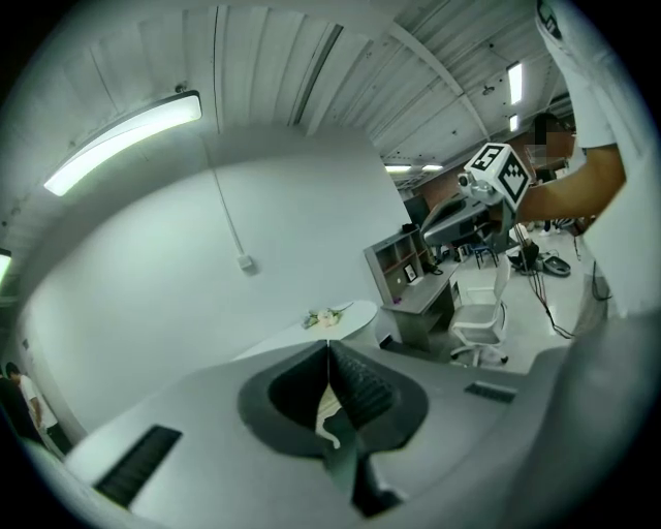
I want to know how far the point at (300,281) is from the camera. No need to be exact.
4 feet
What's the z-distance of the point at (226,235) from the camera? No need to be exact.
3 feet
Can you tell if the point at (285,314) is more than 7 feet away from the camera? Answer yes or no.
no
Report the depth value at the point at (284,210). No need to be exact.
4 feet
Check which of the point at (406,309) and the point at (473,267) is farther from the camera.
the point at (473,267)
